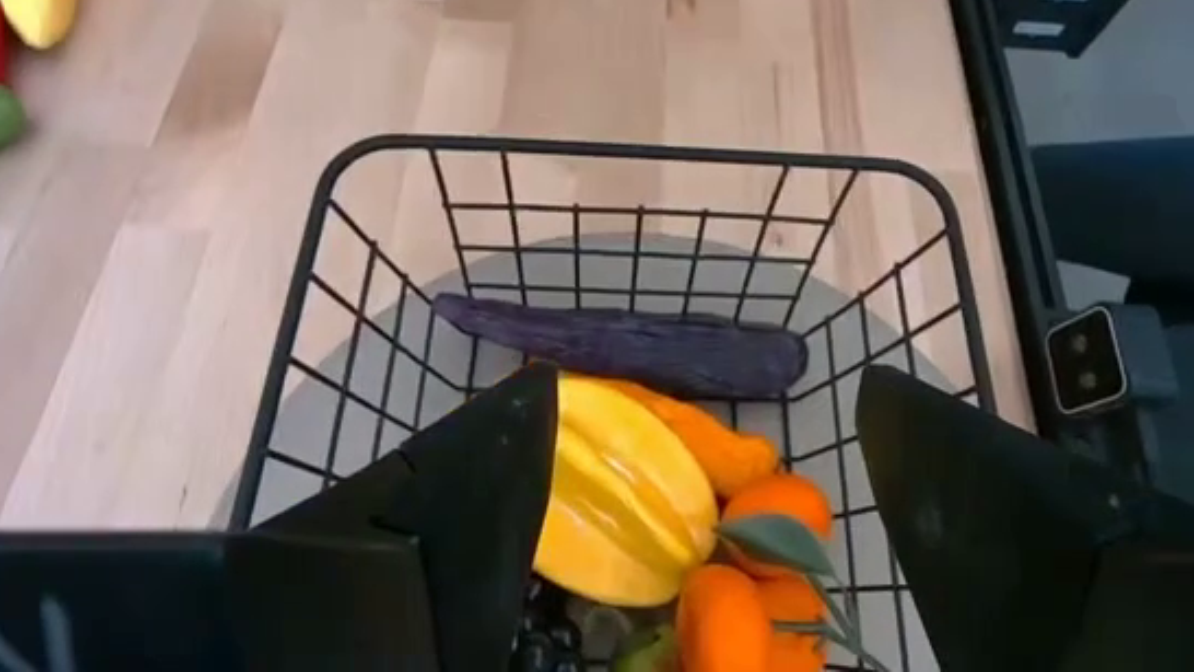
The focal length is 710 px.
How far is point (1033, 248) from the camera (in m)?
0.442
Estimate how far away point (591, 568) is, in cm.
28.4
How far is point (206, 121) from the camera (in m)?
0.446
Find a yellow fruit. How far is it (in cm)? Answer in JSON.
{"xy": [615, 487], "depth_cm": 29.0}
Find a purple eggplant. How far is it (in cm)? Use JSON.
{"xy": [624, 349], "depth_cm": 33.5}
